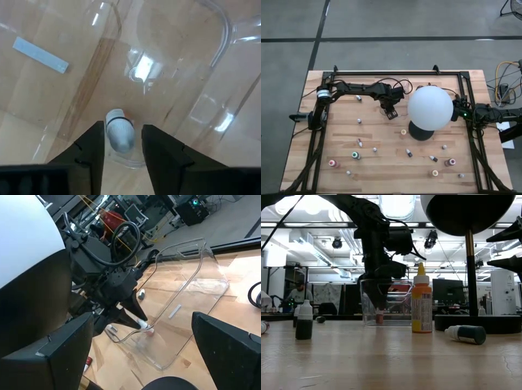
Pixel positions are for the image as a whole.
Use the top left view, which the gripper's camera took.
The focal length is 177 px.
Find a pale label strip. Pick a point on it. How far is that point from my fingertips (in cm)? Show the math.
Where the fingertips would meet: at (125, 129), depth ≈ 11.0 cm
Pale label strip: at (40, 55), depth ≈ 12.9 cm
Forward = object depth - fingertip depth = 12.9 - 11.0 = 1.9 cm
Right of the fingertips ≈ -6.1 cm
Down from the fingertips ≈ -5.1 cm
Distance = sqrt(forward^2 + right^2 + down^2) = sqrt(1.9^2 + (-6.1)^2 + (-5.1)^2) = 8.2 cm
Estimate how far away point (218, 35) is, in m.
0.133
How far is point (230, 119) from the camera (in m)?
0.147
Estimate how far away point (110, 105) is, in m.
0.140
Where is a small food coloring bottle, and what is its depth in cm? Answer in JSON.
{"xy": [119, 130], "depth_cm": 10.4}
